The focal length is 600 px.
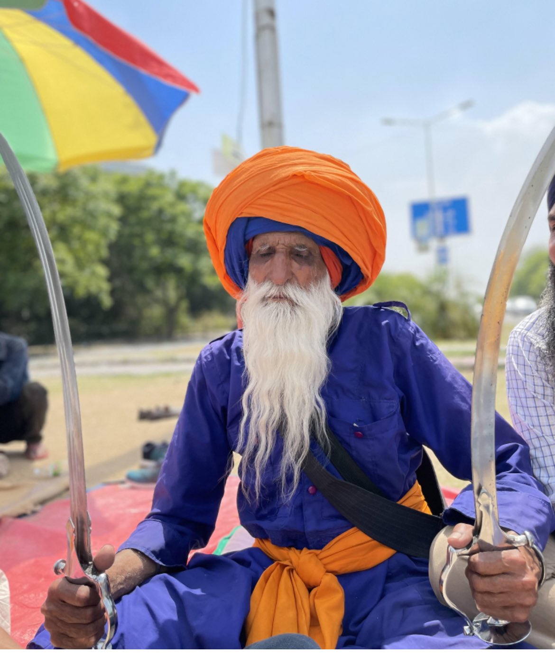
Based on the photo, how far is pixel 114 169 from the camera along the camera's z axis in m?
54.2

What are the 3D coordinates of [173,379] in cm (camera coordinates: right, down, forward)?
(-177, 88, 1020)

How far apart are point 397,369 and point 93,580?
98 centimetres

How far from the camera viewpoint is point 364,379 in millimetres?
1760

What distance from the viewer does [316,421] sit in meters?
1.74

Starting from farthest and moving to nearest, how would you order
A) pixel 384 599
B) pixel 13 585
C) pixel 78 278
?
pixel 78 278
pixel 13 585
pixel 384 599

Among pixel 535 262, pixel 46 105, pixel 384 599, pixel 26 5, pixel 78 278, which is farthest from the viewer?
pixel 535 262

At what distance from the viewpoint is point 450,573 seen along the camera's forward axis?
4.74ft

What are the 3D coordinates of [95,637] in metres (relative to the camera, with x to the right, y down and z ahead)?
(-0.42, 0.72, 1.40)

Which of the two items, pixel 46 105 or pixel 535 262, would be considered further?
pixel 535 262

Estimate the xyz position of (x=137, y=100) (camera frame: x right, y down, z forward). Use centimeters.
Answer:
(-119, -193, 511)

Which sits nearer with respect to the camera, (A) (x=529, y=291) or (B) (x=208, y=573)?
(B) (x=208, y=573)

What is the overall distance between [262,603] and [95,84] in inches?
181

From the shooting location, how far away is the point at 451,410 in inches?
65.9

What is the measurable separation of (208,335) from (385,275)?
1065cm

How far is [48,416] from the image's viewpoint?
7.25m

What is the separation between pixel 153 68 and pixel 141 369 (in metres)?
9.36

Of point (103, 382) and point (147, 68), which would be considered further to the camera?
point (103, 382)

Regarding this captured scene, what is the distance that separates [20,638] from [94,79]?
4.27 m

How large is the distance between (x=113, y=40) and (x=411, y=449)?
11.5 ft

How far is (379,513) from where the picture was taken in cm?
166

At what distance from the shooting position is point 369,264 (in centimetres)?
203

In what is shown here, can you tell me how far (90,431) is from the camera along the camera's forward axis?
613 centimetres
